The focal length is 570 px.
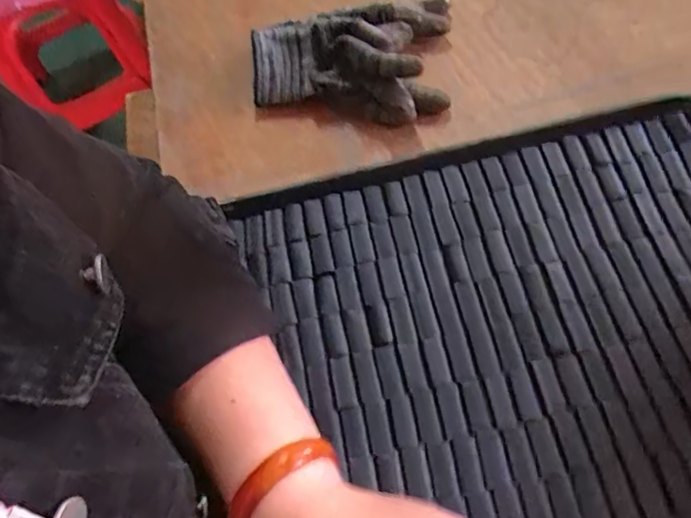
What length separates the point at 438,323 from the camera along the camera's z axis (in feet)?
1.203

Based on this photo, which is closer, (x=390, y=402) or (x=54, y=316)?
(x=54, y=316)

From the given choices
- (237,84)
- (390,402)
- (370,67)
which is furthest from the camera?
(237,84)

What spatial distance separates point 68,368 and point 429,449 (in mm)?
207

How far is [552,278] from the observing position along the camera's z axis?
14.66 inches

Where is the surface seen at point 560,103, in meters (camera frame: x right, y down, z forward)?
(0.180, -0.130, 0.474)

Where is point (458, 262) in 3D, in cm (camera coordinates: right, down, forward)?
(7.7, 0.3, 38.8)

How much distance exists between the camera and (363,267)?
1.306ft

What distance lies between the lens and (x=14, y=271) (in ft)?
0.680

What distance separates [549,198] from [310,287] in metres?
0.177

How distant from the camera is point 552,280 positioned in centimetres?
37.3

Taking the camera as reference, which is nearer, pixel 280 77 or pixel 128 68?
pixel 280 77

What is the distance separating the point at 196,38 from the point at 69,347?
1.367 feet

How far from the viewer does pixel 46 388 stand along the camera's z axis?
20.7 centimetres

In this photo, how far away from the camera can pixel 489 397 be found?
13.42 inches

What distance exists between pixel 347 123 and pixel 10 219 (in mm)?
310

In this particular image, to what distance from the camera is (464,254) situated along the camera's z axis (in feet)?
1.286

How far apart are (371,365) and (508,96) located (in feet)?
0.858

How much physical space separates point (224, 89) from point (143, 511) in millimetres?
375

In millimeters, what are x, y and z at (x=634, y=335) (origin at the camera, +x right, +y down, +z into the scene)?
(178, 47, 349)

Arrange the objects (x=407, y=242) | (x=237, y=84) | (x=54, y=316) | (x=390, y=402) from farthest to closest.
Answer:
(x=237, y=84) → (x=407, y=242) → (x=390, y=402) → (x=54, y=316)

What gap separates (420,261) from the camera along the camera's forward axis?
39.5cm

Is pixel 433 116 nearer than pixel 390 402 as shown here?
No
